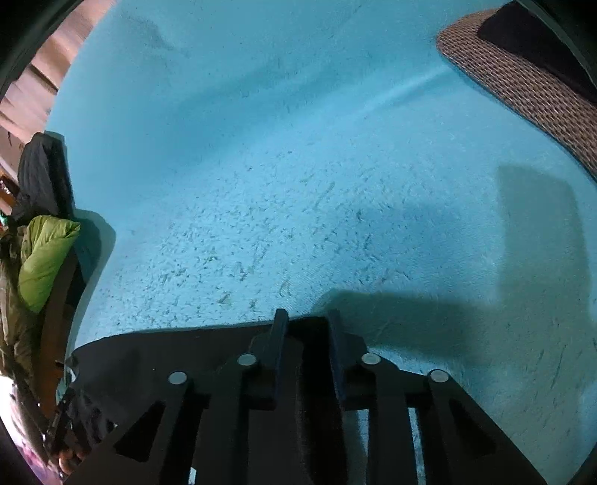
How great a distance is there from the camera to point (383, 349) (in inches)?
4.54

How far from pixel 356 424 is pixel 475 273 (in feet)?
0.362

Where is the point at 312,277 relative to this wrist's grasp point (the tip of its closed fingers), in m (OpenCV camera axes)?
(0.004, -0.020, 0.029)

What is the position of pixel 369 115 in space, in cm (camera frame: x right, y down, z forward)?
(7.9, -17.0, 23.5)

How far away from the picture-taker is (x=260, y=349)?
0.089m

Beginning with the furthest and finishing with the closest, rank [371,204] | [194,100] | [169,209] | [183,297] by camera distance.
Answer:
[169,209]
[194,100]
[183,297]
[371,204]

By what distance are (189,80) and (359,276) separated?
37.3 cm

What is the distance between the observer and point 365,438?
0.302ft

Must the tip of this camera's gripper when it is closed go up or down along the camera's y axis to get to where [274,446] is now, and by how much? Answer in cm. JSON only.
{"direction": "down", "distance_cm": 6.4}

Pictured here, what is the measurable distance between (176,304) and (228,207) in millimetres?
124

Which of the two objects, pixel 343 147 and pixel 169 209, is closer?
pixel 343 147

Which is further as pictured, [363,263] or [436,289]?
[363,263]

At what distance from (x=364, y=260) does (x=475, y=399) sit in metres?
0.113

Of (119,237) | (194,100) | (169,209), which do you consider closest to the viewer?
(194,100)

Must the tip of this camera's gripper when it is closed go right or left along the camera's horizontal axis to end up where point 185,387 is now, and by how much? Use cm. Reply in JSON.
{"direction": "left", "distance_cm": 4.2}

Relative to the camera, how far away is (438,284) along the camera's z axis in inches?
4.65

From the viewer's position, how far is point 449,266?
12.0 centimetres

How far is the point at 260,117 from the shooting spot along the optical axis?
30.2 centimetres

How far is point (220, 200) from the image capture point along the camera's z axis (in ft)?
0.891

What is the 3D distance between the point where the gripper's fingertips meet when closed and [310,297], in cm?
2.3

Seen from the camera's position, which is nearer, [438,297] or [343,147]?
[438,297]

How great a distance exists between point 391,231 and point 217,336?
148 millimetres

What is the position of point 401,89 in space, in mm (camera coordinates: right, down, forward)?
(133, -227, 235)

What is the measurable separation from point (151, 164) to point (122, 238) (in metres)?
0.218

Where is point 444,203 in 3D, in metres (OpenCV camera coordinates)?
(0.100, -0.036, 0.140)

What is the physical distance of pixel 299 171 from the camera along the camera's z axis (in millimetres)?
229

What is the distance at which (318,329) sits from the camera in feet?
0.422
